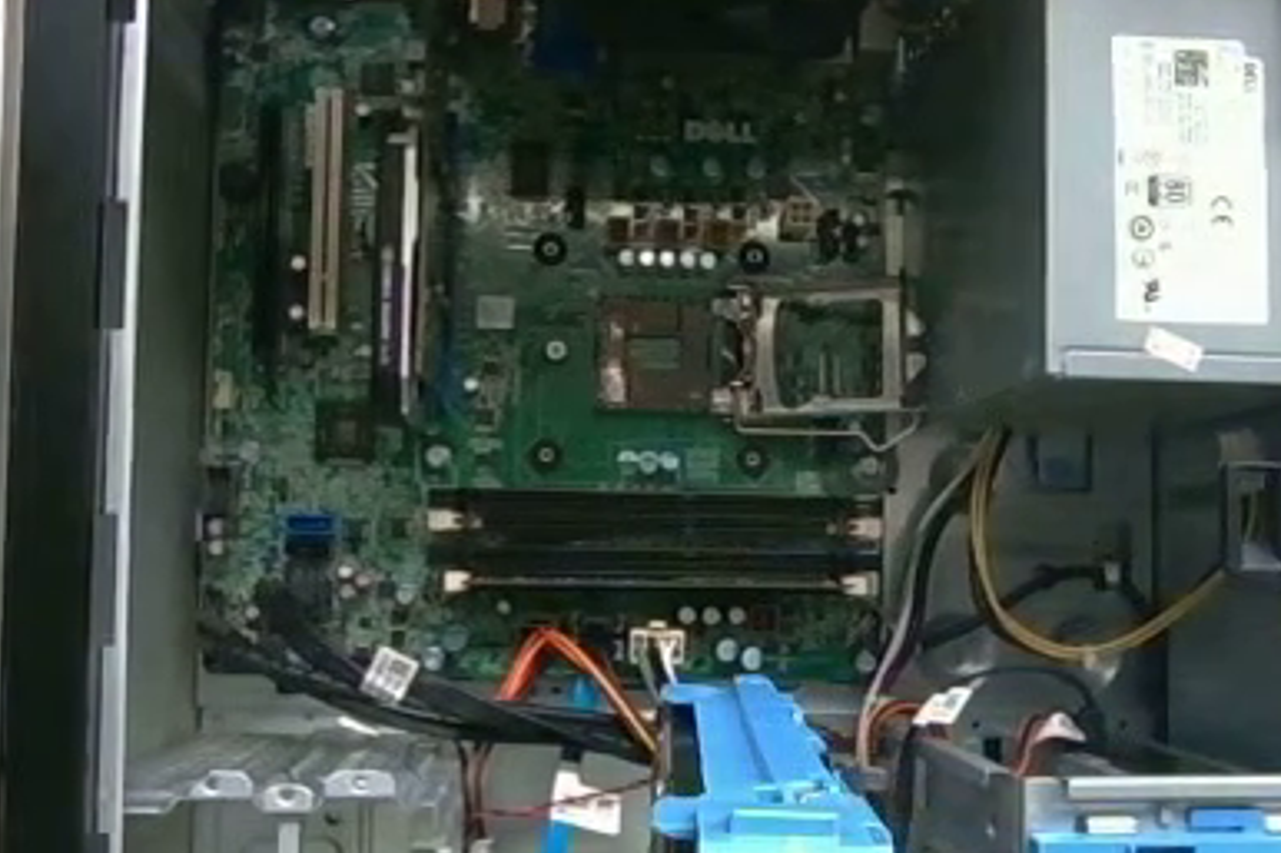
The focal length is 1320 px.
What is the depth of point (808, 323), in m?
0.482
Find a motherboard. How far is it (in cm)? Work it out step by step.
Pixel: (565, 336)
Opposite edges: (210, 331), (910, 354)
Size in pixels = √((910 - 210)² + (354 - 331)²) = 700 px
Real size ≈ 24.7 cm
Distance = focal length · real size / size in pixels = 1320 · 24.7 / 700 = 46.6 cm
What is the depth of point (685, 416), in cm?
47.9
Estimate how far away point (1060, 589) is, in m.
0.498
